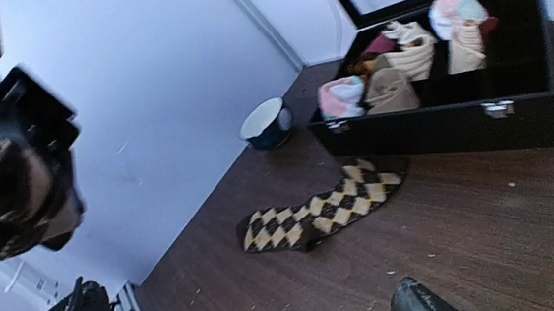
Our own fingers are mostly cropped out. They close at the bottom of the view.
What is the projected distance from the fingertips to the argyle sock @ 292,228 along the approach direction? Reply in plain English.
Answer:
301 millimetres forward.
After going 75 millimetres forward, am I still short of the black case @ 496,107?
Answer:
Yes
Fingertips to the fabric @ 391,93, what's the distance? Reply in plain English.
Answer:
It's 359 millimetres.
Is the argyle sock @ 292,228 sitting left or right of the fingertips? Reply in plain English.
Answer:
Should be right.
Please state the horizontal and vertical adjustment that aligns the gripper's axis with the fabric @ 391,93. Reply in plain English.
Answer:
Shift 180 millimetres right and 33 millimetres down.
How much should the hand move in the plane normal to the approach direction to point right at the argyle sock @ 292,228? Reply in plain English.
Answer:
Shift 67 millimetres right and 234 millimetres down.
